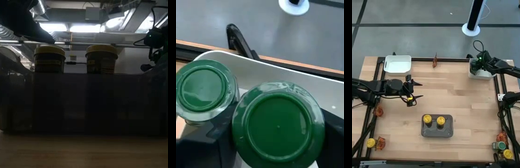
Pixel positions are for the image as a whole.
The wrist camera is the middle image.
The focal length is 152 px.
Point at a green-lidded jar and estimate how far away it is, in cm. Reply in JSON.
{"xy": [277, 123], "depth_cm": 7.1}
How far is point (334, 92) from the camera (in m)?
0.179
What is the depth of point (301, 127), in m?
0.070
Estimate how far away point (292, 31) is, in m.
1.331
